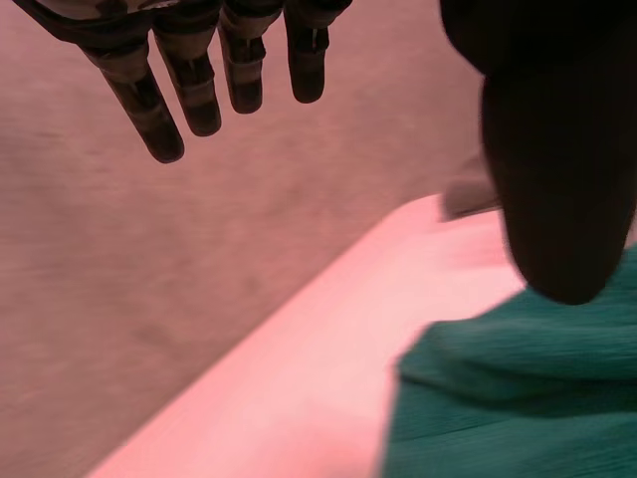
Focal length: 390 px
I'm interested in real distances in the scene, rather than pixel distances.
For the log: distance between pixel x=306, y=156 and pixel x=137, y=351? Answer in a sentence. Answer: Taking depth into account, pixel x=306, y=156 and pixel x=137, y=351 are 47.9 centimetres apart.
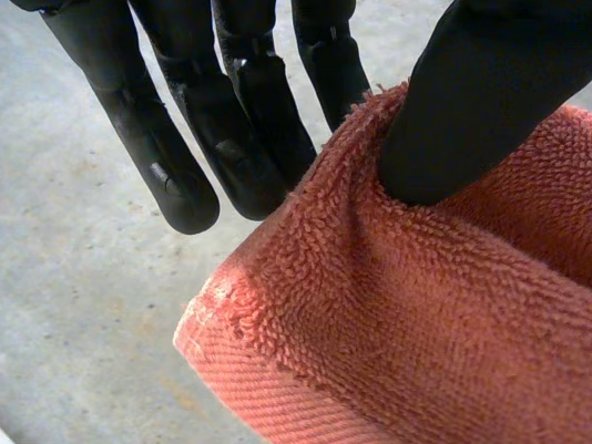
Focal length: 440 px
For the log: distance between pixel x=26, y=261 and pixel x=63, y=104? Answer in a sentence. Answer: Taking depth into account, pixel x=26, y=261 and pixel x=63, y=104 are 33.3 centimetres apart.
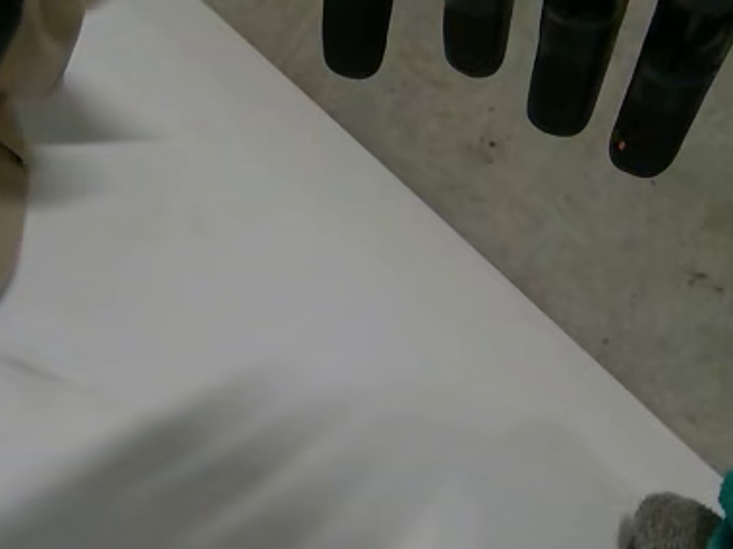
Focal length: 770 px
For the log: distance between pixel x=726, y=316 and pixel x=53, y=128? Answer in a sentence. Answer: Taking depth into account, pixel x=726, y=316 and pixel x=53, y=128 are 52.1 centimetres apart.
